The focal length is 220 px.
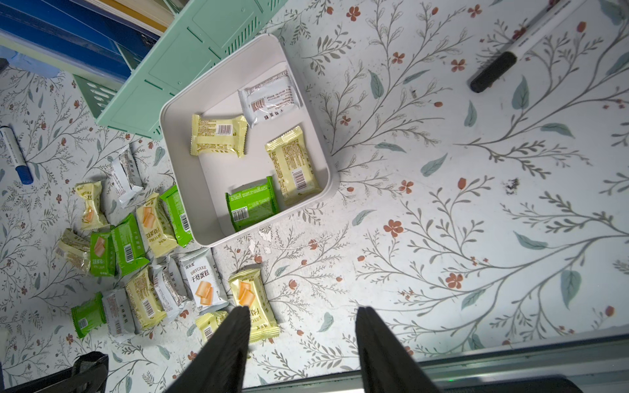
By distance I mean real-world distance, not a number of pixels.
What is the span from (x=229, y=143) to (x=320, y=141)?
5.16 inches

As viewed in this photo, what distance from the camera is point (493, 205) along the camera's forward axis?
22.8 cm

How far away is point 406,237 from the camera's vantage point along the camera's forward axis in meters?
0.252

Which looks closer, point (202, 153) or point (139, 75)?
point (139, 75)

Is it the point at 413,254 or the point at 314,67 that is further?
the point at 314,67

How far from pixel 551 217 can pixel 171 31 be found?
43.7 cm

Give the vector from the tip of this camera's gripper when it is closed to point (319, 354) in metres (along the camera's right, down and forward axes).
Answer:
(0.018, 0.140, 0.183)

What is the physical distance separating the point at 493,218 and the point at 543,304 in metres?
0.086

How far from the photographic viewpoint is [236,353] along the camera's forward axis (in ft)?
0.254

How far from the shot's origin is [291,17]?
303mm

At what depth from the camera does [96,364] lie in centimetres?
27.5

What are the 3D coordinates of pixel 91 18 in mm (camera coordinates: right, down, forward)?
(-241, -183, 248)

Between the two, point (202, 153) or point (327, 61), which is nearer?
point (327, 61)

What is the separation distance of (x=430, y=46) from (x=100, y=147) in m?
0.561

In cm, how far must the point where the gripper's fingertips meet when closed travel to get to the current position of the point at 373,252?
18.6

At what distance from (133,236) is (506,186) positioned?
0.513 metres

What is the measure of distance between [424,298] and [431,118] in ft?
0.619

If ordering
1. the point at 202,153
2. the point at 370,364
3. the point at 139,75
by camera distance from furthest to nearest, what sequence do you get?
the point at 202,153 → the point at 139,75 → the point at 370,364

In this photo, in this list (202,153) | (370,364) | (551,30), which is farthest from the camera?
(202,153)

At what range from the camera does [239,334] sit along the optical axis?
0.081 metres

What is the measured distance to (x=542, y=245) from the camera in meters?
0.215

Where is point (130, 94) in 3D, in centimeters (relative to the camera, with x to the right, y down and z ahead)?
(-21.9, -11.5, 27.7)

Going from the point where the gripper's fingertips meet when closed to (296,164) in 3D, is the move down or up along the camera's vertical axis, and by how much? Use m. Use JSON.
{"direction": "up", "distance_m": 0.083}

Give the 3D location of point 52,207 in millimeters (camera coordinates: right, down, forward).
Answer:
(-521, 30, 453)

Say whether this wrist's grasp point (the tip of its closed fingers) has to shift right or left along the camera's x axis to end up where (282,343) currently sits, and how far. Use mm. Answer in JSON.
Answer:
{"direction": "left", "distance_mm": 31}

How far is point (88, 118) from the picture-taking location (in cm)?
42.9

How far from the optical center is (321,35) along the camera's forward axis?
289mm
